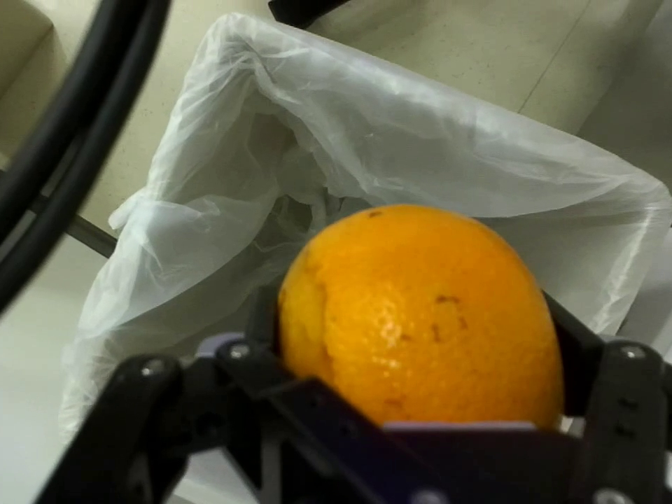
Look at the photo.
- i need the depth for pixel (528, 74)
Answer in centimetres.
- ~112.2 cm
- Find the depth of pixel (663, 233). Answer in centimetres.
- ~44.8 cm
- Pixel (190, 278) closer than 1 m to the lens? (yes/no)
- yes
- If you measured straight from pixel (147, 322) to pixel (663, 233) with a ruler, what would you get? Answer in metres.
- ~0.452 m
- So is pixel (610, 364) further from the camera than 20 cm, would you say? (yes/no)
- no
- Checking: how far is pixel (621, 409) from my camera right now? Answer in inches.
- ~3.8 in
